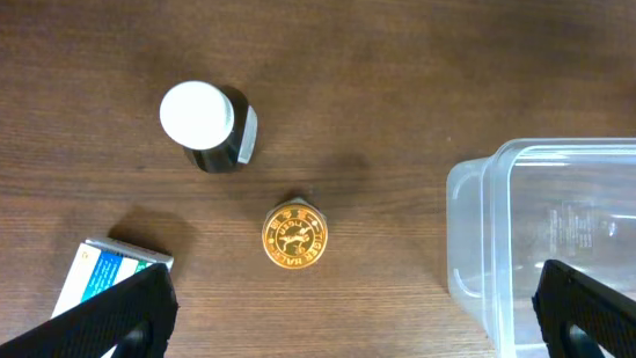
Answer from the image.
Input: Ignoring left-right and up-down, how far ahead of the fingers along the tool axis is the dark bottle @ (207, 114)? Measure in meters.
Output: 0.088
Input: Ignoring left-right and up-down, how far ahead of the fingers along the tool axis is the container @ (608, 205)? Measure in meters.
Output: 0.200
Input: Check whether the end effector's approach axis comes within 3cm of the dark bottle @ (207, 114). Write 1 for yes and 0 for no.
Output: 0
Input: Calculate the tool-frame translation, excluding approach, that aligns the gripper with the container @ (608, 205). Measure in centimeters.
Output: right by 21.8, down by 11.4
